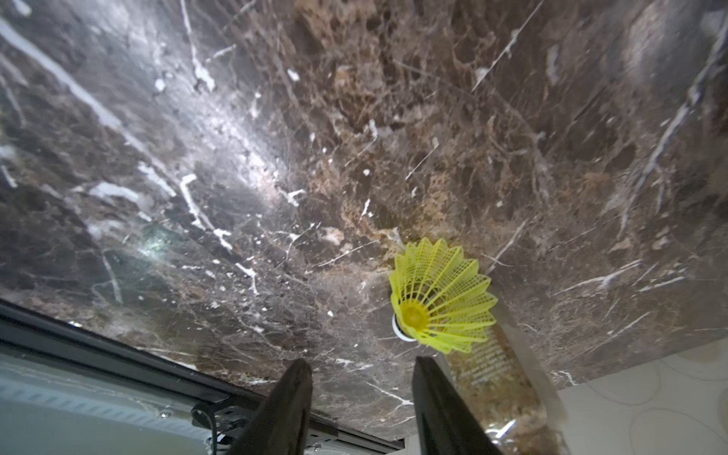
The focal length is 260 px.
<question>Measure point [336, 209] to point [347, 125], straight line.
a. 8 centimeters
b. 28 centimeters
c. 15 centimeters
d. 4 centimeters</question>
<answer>d</answer>
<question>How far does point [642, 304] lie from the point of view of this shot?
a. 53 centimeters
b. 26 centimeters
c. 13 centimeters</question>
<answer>b</answer>
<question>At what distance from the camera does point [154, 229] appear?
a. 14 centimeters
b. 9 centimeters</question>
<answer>a</answer>
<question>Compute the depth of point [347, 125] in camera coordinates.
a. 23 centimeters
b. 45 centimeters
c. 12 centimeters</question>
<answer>c</answer>
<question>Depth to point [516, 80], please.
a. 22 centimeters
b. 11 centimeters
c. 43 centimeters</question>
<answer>b</answer>
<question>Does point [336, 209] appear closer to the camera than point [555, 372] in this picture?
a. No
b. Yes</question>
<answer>b</answer>
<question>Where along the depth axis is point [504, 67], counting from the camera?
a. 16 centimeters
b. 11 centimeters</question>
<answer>b</answer>
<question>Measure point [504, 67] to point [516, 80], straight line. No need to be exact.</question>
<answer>1 centimeter</answer>
